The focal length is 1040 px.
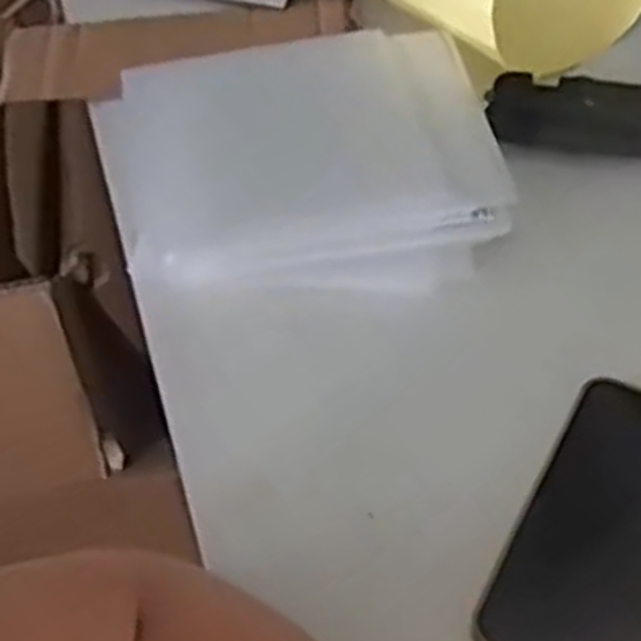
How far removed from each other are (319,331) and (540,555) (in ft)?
0.546

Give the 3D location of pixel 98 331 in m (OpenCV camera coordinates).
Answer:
(-0.158, 0.008, 0.792)

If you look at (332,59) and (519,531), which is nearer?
(519,531)

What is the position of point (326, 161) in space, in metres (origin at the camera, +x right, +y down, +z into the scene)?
(0.004, -0.086, 0.575)

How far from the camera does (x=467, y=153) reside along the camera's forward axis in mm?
570

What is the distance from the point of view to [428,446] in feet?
1.619

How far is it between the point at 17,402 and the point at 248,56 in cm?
34.0

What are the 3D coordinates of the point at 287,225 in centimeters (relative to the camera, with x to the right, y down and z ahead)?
(-1.6, -5.0, 55.5)

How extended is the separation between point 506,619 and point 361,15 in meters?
0.447

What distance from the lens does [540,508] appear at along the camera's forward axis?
0.458 metres

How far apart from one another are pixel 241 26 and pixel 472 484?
39.3 cm

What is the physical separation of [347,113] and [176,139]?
3.98 inches

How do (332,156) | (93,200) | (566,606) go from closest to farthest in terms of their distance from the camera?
1. (566,606)
2. (332,156)
3. (93,200)

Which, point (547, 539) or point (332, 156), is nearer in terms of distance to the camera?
point (547, 539)

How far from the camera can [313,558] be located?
45.5 cm

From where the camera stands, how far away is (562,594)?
0.428m

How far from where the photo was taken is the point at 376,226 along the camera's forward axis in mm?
547

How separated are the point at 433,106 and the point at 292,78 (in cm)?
8.5

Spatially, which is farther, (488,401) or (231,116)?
(231,116)

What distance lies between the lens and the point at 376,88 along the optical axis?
60.0 centimetres

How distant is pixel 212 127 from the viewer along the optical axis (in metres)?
0.616

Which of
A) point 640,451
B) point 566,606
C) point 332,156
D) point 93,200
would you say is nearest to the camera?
point 566,606

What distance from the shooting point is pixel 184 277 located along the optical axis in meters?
0.541
